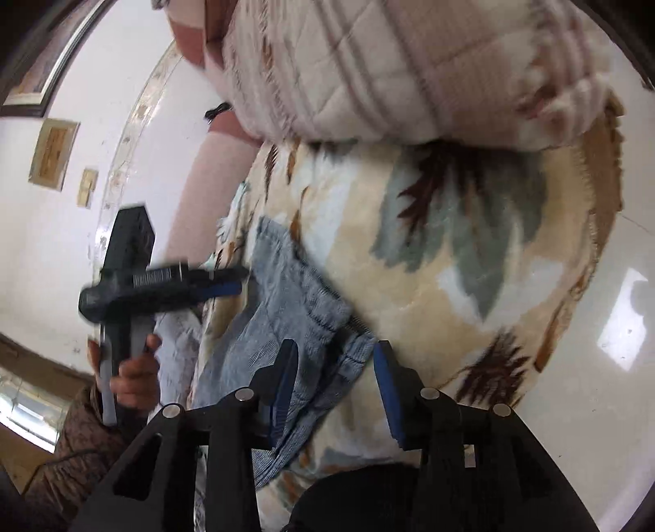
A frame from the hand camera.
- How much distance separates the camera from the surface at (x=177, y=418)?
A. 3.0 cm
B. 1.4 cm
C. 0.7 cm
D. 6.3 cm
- D.
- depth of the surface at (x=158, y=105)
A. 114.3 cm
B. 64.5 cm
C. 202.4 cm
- B.
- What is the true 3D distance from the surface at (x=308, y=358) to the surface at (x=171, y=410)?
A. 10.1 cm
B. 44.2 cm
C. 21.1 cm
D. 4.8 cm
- A.
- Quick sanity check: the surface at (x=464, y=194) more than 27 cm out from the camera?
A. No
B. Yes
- A.
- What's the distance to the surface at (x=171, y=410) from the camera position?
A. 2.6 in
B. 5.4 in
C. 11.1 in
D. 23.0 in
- A.
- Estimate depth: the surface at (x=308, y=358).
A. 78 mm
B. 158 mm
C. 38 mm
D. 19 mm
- B.
